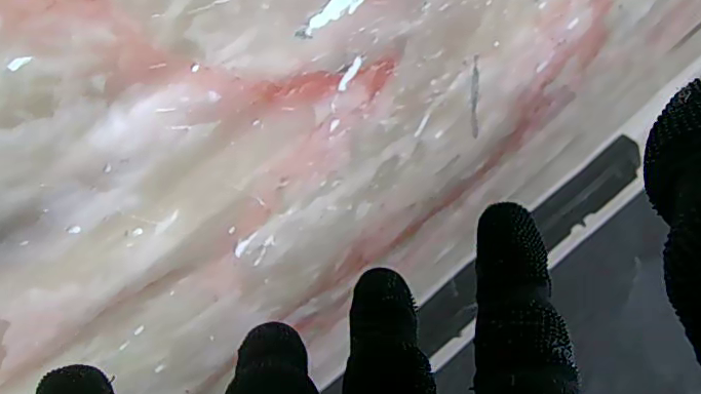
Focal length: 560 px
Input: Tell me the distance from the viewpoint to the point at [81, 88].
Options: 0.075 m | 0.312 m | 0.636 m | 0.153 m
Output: 0.153 m
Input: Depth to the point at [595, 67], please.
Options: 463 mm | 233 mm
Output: 463 mm
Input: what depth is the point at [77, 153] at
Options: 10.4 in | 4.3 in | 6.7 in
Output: 6.7 in
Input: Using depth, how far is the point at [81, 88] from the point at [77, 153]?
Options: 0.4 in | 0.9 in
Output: 0.9 in
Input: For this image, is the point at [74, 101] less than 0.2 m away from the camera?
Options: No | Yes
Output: Yes
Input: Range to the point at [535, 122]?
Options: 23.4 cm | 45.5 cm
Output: 45.5 cm
